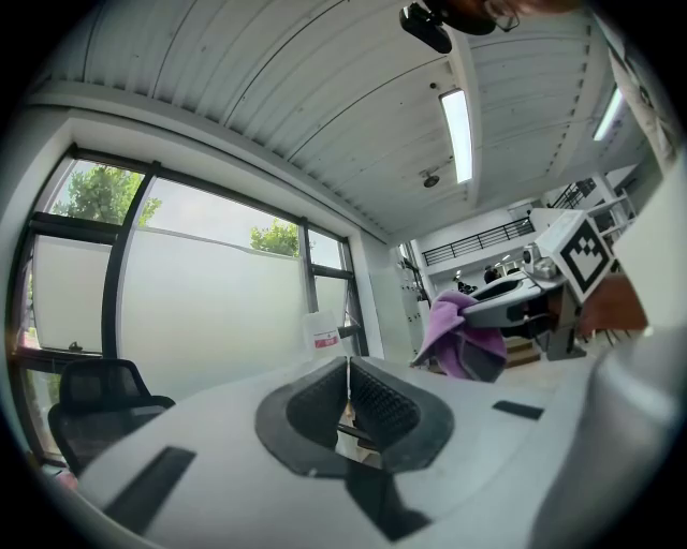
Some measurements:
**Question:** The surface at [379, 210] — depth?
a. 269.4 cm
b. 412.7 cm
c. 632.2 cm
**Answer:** a

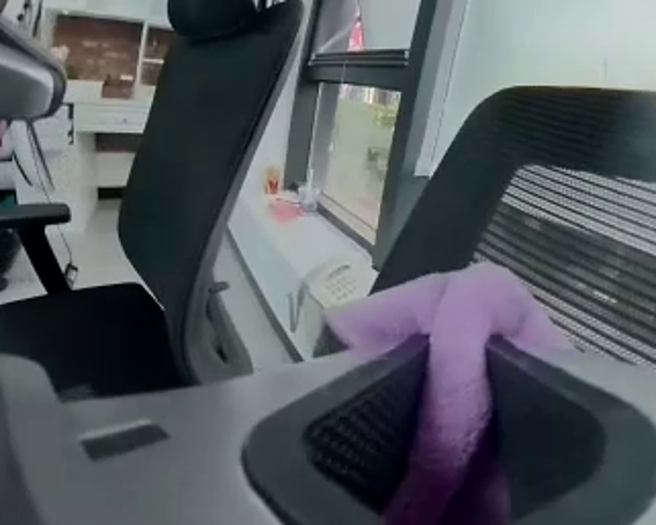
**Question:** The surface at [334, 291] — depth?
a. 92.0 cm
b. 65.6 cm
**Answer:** a

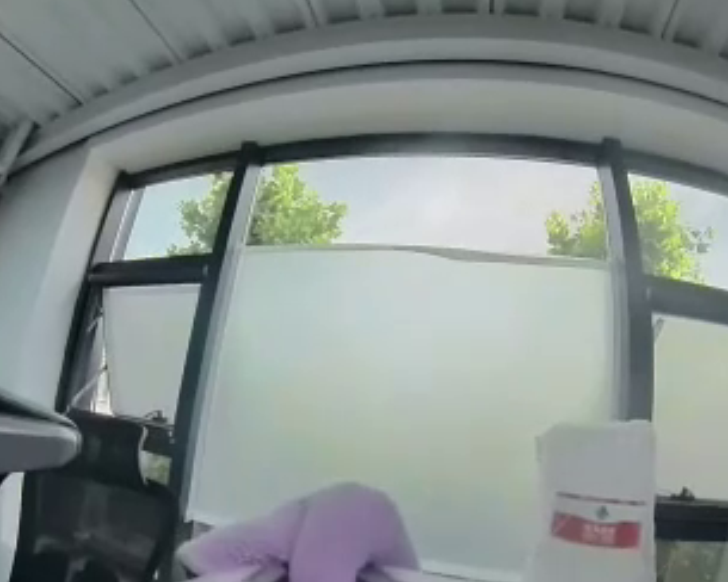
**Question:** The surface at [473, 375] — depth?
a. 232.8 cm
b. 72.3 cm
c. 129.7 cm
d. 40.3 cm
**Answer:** c

